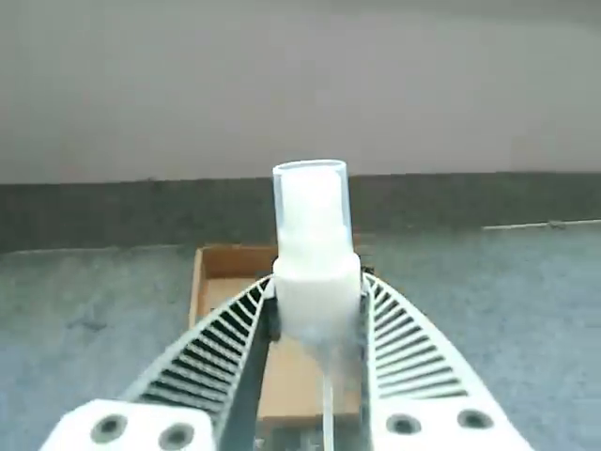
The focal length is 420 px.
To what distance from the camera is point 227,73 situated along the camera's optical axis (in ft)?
1.369

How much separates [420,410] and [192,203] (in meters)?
0.453

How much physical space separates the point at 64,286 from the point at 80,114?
0.170 m

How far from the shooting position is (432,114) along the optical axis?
19.53 inches

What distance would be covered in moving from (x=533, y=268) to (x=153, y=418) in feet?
1.692

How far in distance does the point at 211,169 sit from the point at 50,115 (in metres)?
0.170

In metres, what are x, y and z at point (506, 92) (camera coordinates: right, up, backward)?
(0.237, 0.152, -0.490)

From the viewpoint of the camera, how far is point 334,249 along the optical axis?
11.7cm

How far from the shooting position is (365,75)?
1.454 ft

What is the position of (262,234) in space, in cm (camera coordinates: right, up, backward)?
(-4.3, -1.1, -48.2)

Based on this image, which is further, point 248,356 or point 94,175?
point 94,175

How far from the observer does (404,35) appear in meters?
0.416

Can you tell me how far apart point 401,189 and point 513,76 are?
17.8 cm

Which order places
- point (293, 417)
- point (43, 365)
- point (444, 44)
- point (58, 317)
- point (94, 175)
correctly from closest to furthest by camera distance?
point (293, 417) < point (43, 365) < point (58, 317) < point (444, 44) < point (94, 175)

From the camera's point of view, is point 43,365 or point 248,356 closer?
point 248,356

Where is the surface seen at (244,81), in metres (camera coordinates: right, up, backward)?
(-0.056, 0.144, -0.426)

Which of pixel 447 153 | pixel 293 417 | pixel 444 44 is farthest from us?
pixel 447 153

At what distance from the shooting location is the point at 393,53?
0.429m

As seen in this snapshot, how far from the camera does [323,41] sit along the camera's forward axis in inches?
16.06

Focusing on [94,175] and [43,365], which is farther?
[94,175]

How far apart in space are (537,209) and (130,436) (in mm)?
598

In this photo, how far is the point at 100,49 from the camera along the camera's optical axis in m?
0.380

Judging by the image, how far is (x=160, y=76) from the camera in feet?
1.337
